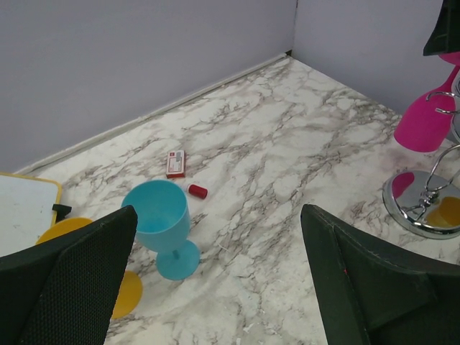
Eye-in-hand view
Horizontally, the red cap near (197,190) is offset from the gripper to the left.
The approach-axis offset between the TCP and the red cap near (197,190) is 25.2 cm.
